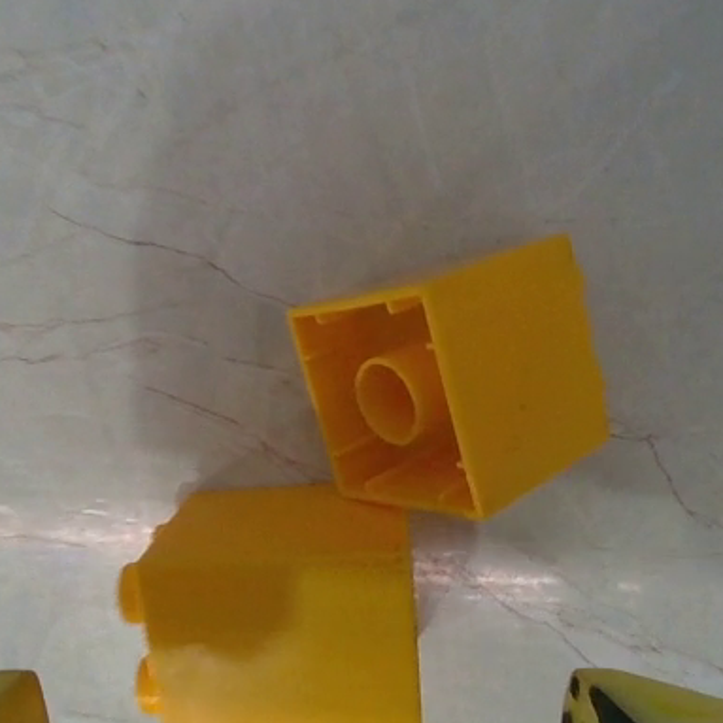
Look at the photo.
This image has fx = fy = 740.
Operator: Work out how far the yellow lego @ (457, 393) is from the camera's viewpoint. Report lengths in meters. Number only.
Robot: 0.092
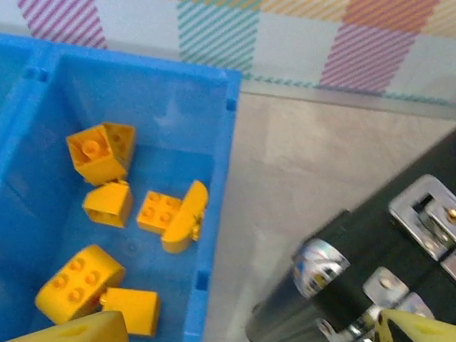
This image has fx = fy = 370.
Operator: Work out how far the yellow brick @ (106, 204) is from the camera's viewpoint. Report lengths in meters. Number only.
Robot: 0.312
